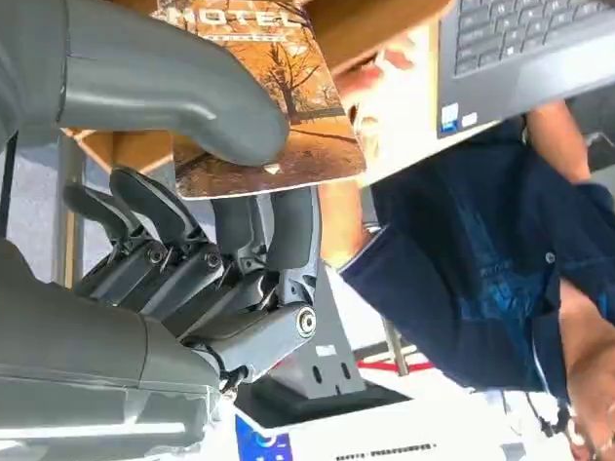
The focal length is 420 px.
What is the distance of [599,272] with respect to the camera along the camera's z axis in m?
0.621

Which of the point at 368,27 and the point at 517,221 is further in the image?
the point at 517,221

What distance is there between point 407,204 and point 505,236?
0.478ft

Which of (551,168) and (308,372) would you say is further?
(308,372)

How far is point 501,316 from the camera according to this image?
579mm

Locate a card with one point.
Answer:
[278, 97]

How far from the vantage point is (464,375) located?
1.925 feet

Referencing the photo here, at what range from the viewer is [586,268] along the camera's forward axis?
622mm

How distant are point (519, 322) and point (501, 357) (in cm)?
5.3

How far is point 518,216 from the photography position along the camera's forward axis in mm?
636

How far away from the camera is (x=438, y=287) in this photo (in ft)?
1.928

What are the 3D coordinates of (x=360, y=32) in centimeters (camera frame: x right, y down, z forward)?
(2.6, -9.8, 21.1)

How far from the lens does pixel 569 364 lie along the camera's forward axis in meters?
0.549

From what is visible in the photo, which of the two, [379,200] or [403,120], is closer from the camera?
[403,120]

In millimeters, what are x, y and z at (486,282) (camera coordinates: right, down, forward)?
(244, 71, 595)

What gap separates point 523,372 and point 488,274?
0.134 metres

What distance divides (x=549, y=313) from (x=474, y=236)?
13.7cm

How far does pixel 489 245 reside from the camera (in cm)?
61.8
